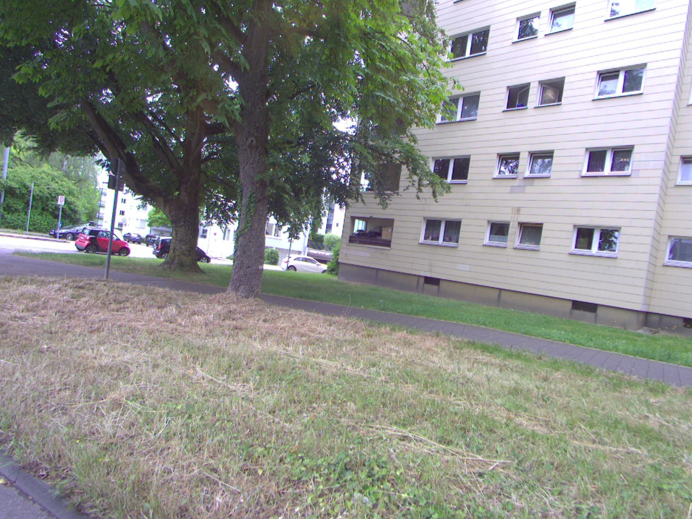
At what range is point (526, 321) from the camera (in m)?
13.0

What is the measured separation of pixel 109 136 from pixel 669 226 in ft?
61.6

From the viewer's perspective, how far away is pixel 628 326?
1382 centimetres

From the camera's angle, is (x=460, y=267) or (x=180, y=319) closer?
(x=180, y=319)

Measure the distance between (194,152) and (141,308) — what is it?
34.2 ft

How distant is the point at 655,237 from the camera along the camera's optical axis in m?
13.9

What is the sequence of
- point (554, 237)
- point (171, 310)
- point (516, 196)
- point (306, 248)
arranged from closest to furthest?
point (171, 310) → point (554, 237) → point (516, 196) → point (306, 248)

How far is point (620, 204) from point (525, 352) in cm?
991

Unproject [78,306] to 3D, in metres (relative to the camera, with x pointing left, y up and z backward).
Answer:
(3.96, -0.68, -6.32)

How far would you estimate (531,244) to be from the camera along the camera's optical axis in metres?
16.4

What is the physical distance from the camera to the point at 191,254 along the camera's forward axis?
15562 millimetres

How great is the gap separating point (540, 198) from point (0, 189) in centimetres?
4133

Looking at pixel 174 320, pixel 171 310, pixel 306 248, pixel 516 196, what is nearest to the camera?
pixel 174 320

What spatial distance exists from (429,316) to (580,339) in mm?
3494

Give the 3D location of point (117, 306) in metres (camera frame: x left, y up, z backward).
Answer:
(3.70, -0.73, -6.89)

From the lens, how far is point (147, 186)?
14909 millimetres

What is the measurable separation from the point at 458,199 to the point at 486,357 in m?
12.9

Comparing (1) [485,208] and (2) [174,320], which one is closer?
(2) [174,320]

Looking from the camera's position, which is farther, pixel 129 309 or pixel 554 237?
pixel 554 237

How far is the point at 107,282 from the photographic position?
9.92 meters

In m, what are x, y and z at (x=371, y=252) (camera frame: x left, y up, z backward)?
(-1.26, 0.33, -21.29)

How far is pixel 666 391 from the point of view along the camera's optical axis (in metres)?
5.66

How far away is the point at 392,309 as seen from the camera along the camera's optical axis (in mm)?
11619
